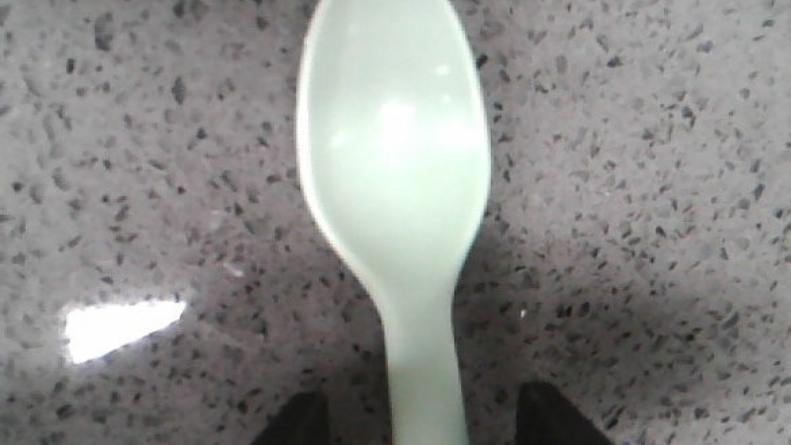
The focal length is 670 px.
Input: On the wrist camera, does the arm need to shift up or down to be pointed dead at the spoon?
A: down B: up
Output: B
